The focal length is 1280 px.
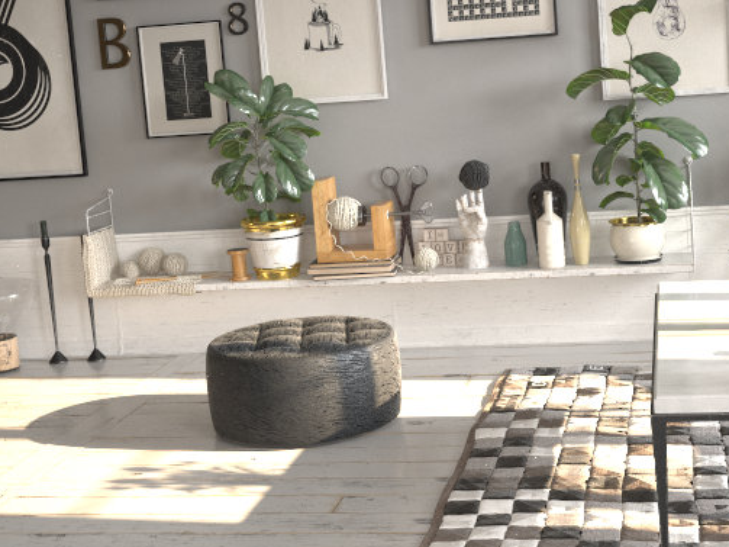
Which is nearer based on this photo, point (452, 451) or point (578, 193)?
point (452, 451)

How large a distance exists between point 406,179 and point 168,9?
1375mm

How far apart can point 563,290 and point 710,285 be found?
152cm

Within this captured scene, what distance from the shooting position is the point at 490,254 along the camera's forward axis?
5877 mm

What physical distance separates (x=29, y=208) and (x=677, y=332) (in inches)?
146

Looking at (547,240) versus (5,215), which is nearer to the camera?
(547,240)

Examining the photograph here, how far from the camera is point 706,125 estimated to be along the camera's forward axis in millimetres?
5548

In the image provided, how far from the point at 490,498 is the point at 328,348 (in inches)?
38.2

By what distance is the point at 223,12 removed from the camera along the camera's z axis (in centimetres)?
596

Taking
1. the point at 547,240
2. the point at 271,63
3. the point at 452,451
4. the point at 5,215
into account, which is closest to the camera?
the point at 452,451

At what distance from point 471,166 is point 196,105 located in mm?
1371

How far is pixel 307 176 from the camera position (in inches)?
224

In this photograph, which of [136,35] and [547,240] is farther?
[136,35]

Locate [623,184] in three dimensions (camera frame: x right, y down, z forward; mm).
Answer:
(1149, -391, 5612)

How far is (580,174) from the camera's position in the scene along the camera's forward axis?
571 centimetres

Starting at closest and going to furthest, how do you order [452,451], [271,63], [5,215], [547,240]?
[452,451], [547,240], [271,63], [5,215]

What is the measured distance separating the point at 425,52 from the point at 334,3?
0.47m

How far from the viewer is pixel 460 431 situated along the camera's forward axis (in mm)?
4663

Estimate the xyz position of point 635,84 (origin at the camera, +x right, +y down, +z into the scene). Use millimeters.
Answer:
(1195, -830, 5563)

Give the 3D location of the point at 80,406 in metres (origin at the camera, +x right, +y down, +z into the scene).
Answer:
(-1.18, 0.55, 5.47)

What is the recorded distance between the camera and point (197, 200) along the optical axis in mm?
6155

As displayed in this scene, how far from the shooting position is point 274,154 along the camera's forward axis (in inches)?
227

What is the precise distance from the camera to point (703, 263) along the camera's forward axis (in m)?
5.66
